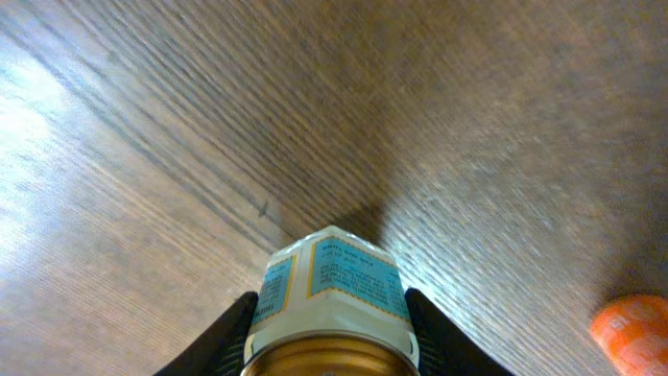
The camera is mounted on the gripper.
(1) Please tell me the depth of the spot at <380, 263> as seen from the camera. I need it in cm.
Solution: Roughly 9.6 cm
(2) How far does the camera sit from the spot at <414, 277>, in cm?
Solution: Roughly 12.3 cm
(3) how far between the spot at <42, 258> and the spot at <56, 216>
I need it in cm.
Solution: Roughly 2.3 cm
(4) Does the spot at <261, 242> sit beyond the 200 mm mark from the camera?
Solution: No
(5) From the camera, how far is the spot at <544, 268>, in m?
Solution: Roughly 0.118 m
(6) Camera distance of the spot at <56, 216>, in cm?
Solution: Roughly 11.9 cm
